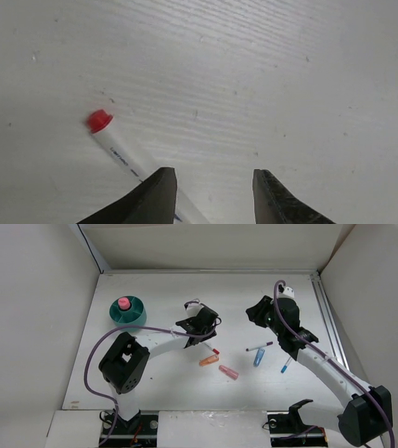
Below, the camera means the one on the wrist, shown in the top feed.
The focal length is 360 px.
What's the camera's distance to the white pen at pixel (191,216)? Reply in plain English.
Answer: Around 20.4 cm.
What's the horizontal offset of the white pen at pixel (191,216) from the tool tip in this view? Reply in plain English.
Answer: From here, 1.4 cm to the left.
